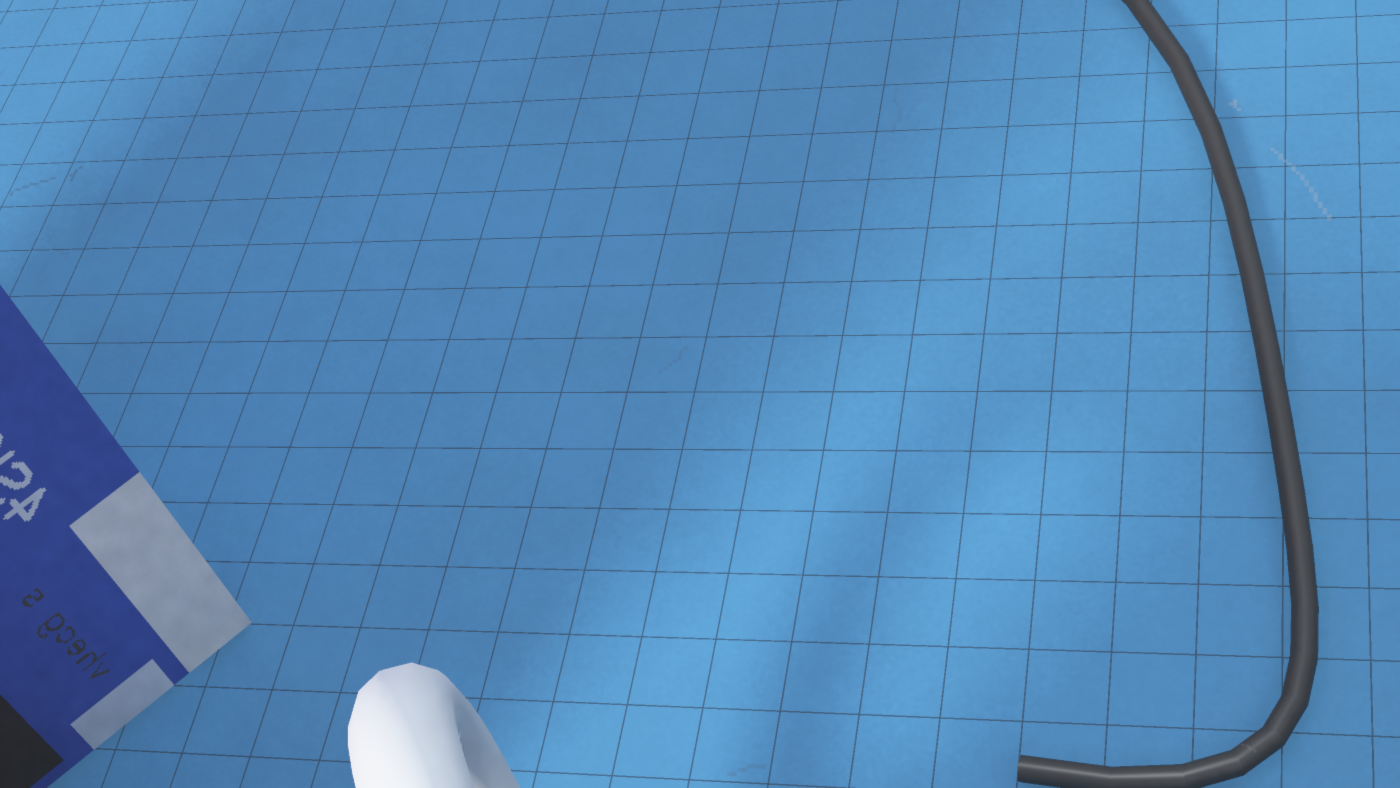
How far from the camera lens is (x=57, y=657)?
0.256 metres

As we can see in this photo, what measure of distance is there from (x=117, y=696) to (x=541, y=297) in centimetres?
8.2

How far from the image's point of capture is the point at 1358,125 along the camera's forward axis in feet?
0.939

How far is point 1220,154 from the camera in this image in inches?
11.20

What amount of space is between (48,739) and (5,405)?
0.053 meters

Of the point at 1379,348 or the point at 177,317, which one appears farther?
the point at 177,317

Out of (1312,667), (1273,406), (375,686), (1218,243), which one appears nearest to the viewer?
(375,686)

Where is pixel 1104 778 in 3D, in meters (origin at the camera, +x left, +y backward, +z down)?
(-0.045, -0.232, 0.043)

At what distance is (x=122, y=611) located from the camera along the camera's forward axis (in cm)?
25.9

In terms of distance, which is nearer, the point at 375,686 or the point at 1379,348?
the point at 375,686

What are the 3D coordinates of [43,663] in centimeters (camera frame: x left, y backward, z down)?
(8.1, -25.5, 3.3)

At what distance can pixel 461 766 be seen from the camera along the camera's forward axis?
0.178 m

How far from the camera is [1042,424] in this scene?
0.267m

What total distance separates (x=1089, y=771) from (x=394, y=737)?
89mm

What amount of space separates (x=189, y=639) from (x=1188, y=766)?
0.418 ft

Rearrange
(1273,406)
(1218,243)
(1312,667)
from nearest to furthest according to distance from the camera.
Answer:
(1312,667) → (1273,406) → (1218,243)

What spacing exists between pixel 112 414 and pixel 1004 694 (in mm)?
142

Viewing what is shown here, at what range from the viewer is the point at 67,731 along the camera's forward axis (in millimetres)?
264

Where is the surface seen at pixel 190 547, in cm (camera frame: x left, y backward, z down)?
(6.4, -26.1, 1.9)

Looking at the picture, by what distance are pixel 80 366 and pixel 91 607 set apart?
0.069 meters

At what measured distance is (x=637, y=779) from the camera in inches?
9.79

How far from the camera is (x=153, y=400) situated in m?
0.307

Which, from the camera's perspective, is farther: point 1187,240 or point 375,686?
point 1187,240
